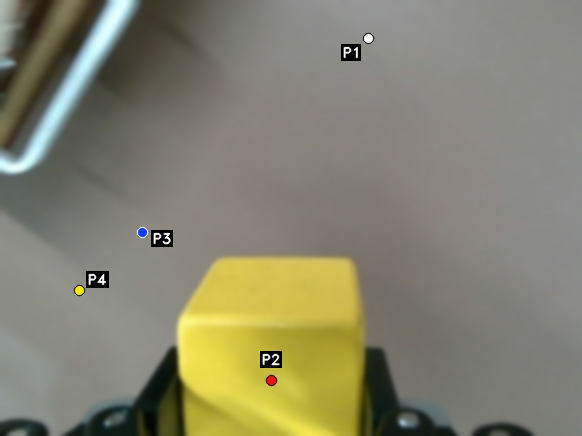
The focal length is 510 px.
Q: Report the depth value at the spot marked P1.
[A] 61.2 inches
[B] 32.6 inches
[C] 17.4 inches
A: [C]
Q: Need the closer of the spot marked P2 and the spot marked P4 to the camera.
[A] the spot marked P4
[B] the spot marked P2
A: [B]
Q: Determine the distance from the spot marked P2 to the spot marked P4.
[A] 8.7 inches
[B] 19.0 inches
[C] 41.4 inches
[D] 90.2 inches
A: [B]
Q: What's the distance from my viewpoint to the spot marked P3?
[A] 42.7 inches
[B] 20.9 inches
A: [B]
